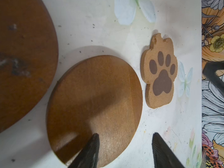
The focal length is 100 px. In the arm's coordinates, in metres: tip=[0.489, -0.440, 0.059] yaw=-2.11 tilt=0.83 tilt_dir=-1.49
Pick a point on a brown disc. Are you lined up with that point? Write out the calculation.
Brown disc: pixel (94, 103)
Going straight down, the gripper lands at: (109, 130)
Offset right in the picture ≈ -0.017 m
Offset up in the picture ≈ 0.031 m
Picture right, in the arm's axes = (cos(yaw), sin(yaw)) = (cos(-2.11), sin(-2.11)) = (-0.513, -0.858)
Picture up, in the arm's axes = (-sin(yaw), cos(yaw)) = (0.858, -0.513)
Move = offset right × picture right + offset up × picture up = -0.017 × (-0.513, -0.858) + 0.031 × (0.858, -0.513) = (0.035, -0.001) m
New position = tip + move = (0.489, -0.440) + (0.035, -0.001) = (0.524, -0.441) m
Distance to move = √(0.035² + (-0.001)²) = 0.035 m
Lined up (within 0.02 m)? 0.035 ≥ 0.02, so no
